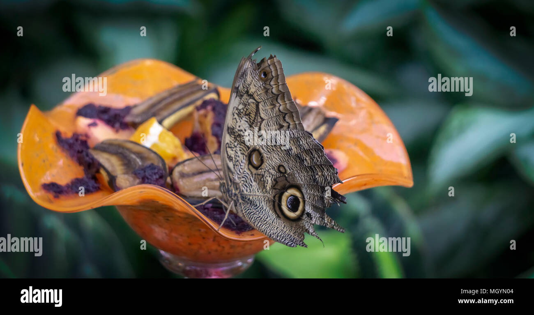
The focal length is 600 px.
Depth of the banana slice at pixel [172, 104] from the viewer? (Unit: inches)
approximately 13.6 in
